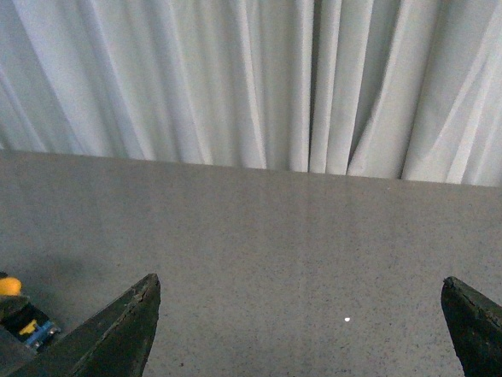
<question>the move, not forward, that aims the claw at the orange-yellow dome-capped push button (m)? A rough figure will do.</question>
<answer>It needs 0.26 metres left and 0.16 metres down.</answer>
<question>The orange-yellow dome-capped push button: still ahead of the fingertips after they advance 0.26 metres in the direction they face?</question>
<answer>No</answer>
